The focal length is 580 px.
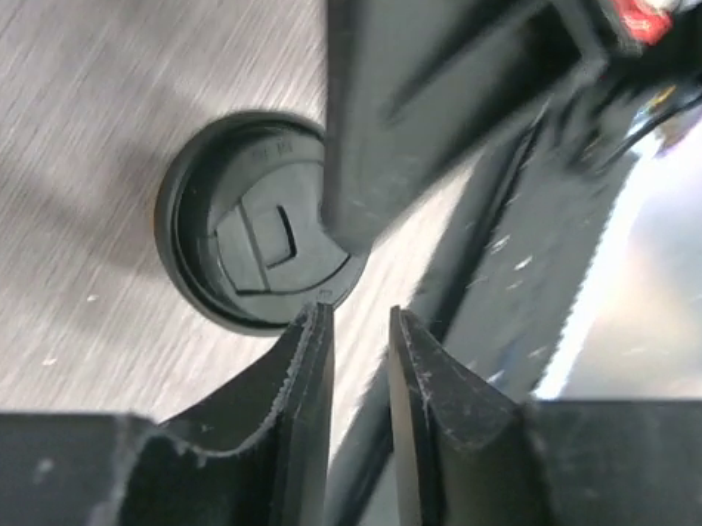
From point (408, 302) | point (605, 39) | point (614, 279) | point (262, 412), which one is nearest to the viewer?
point (262, 412)

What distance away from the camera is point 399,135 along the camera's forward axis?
0.143 metres

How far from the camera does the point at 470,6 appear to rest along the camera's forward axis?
5.28 inches

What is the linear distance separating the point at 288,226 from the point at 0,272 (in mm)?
143

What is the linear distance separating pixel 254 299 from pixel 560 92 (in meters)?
0.126

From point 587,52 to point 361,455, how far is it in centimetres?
31.1

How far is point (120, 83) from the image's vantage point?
0.916 ft

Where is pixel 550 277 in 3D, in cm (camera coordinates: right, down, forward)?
(15.5, 1.1, 44.6)

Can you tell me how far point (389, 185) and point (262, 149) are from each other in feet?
0.245

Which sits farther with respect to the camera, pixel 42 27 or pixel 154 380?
pixel 154 380

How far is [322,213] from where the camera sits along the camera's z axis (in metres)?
0.156

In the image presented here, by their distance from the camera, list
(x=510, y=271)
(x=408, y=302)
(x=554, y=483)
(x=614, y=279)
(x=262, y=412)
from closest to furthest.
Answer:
(x=554, y=483), (x=262, y=412), (x=408, y=302), (x=510, y=271), (x=614, y=279)

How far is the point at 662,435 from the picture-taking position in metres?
0.033

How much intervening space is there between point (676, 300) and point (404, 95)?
0.504 meters

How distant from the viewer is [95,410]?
0.292 metres

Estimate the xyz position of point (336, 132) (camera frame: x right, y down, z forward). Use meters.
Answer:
(-0.004, -0.033, 0.143)

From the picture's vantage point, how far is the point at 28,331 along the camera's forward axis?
0.896ft

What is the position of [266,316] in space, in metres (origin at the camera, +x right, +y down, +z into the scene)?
(-0.031, 0.020, 0.217)

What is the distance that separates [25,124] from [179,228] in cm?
11.3

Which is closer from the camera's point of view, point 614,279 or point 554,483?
point 554,483

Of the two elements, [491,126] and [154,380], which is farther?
[154,380]

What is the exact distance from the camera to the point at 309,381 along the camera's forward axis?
95mm

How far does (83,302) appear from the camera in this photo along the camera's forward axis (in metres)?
0.283
